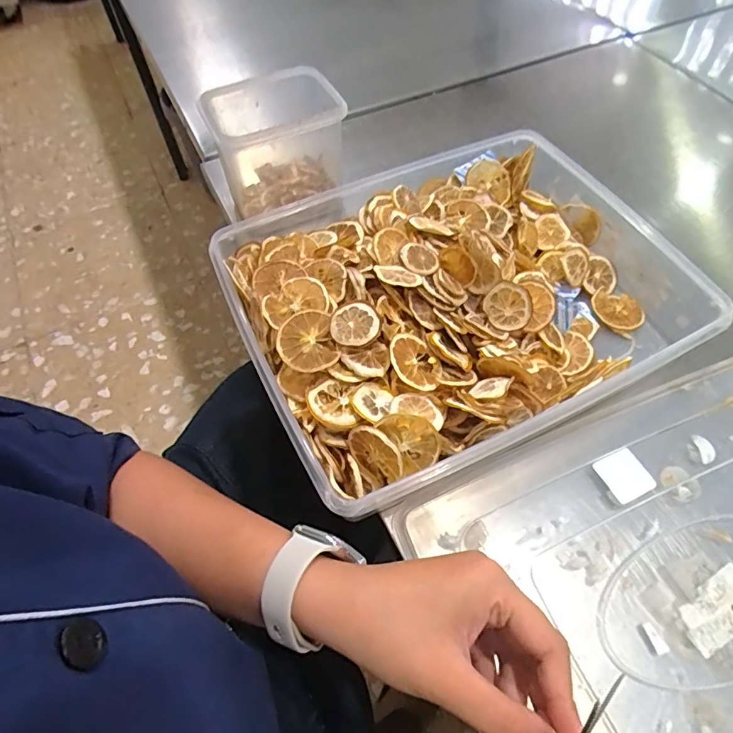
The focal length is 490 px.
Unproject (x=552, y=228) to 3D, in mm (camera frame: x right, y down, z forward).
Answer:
(184, -137, 484)

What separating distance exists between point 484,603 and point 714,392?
0.308m

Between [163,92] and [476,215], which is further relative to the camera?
[163,92]

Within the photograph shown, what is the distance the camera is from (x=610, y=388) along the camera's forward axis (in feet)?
1.169

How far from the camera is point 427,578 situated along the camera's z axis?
247 millimetres

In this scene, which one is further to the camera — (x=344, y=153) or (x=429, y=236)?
(x=344, y=153)

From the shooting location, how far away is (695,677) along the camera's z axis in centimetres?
30.7

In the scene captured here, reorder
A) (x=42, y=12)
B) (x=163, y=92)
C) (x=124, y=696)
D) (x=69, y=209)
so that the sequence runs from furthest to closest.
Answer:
(x=42, y=12) > (x=69, y=209) > (x=163, y=92) > (x=124, y=696)

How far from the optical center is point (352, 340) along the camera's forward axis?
1.161 feet

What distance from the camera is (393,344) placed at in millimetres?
359

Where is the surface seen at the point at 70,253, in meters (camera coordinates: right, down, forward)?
(-0.908, -0.348, 1.503)

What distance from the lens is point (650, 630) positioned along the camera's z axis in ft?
1.059

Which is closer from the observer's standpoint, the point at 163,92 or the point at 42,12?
the point at 163,92

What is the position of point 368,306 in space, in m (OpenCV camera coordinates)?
(0.001, -0.045, 0.363)

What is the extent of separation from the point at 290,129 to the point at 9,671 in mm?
432

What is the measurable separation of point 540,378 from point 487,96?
45.5 cm

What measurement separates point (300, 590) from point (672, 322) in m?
0.390

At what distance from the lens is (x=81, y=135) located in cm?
174.6

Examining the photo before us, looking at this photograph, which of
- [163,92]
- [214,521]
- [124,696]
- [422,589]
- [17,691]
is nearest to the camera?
[17,691]

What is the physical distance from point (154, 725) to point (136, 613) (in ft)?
0.159

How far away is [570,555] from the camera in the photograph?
0.349 m

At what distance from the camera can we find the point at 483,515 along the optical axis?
0.365 m

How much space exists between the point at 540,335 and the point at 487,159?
203 millimetres
